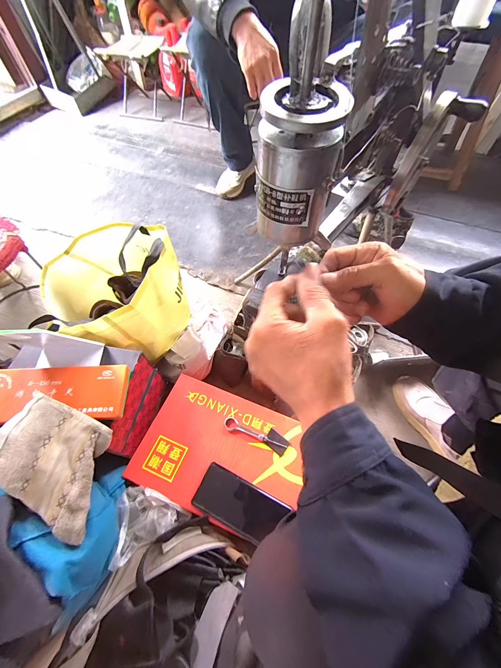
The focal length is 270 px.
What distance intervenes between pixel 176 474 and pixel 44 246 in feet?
2.99

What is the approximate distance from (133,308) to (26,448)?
0.818ft

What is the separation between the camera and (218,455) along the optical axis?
0.49 m

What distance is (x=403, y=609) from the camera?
13.3 cm

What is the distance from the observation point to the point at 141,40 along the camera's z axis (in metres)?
1.24

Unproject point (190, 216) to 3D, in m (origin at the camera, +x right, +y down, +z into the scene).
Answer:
(-0.229, -0.446, 1.013)

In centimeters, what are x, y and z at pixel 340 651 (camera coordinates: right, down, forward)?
(5.3, 18.8, 15.8)

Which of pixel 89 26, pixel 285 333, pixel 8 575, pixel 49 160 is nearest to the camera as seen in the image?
pixel 285 333

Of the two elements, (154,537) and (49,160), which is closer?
(154,537)

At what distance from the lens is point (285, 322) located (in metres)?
0.22

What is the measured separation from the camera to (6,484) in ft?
1.15

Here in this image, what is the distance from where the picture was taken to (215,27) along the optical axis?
1.964 ft

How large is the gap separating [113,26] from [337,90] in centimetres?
184.7

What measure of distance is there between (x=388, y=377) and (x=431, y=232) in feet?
2.16

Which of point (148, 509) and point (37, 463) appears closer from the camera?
point (37, 463)

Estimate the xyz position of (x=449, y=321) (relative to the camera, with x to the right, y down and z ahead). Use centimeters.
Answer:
(19.1, -1.2, 25.5)

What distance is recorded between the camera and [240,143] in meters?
0.94

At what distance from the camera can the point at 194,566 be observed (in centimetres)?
42.2

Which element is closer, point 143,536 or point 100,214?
point 143,536

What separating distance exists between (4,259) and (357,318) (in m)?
0.69

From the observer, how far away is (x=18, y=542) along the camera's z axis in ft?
1.11

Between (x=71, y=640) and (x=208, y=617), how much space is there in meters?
0.18

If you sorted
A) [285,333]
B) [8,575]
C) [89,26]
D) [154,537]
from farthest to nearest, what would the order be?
[89,26] > [154,537] > [8,575] > [285,333]
